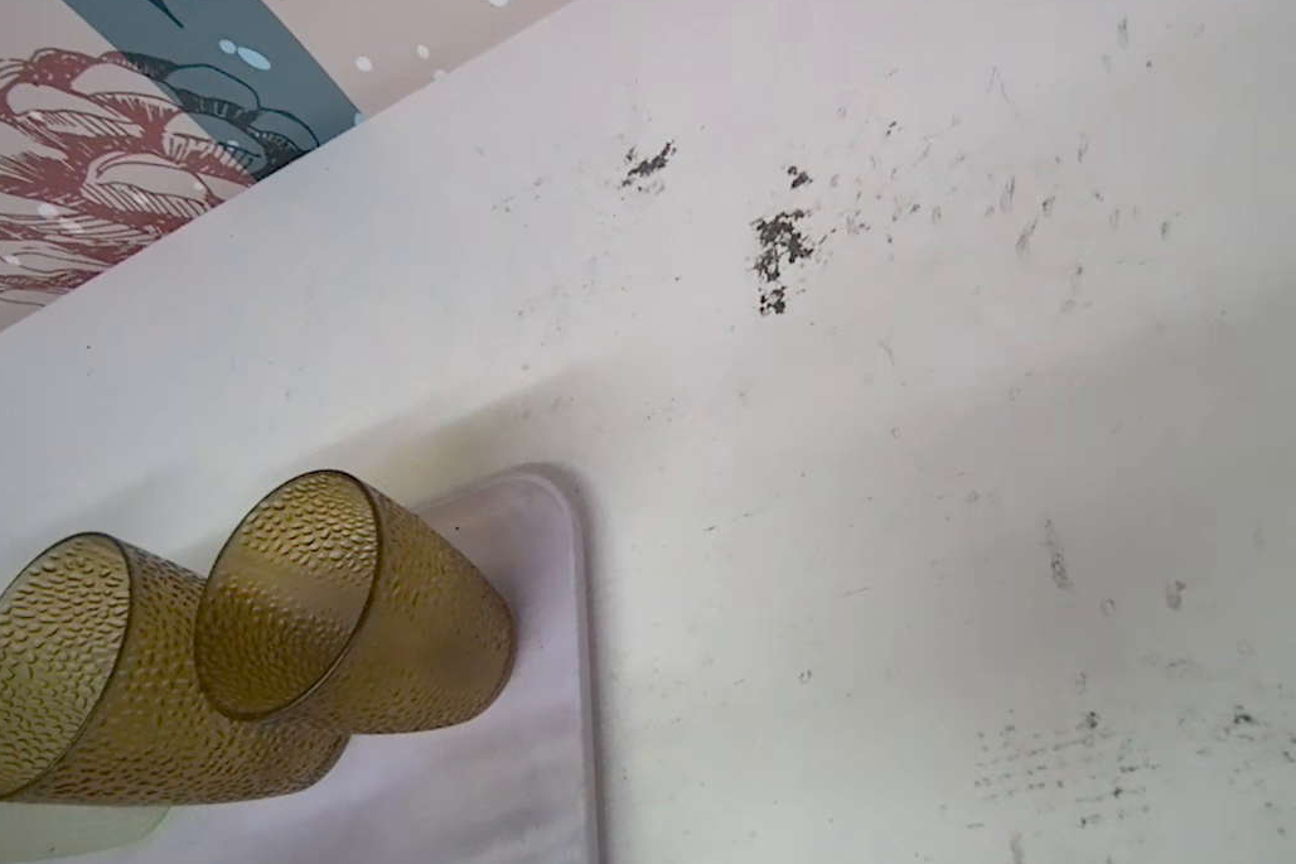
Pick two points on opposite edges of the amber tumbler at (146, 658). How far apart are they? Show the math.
True size ≈ 7.3 cm
Edge pixels: (146, 553), (146, 804)
Size in pixels = 804 - 553 = 251 px
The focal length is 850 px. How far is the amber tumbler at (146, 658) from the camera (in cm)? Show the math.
Distance from the camera = focal length × true size / size in pixels = 850 × 7.3 / 251 = 24.7 cm
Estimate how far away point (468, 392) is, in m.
0.379
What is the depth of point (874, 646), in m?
0.264
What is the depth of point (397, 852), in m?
0.300
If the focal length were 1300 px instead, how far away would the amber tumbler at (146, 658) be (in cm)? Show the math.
Distance from the camera = focal length × true size / size in pixels = 1300 × 7.3 / 251 = 37.8 cm
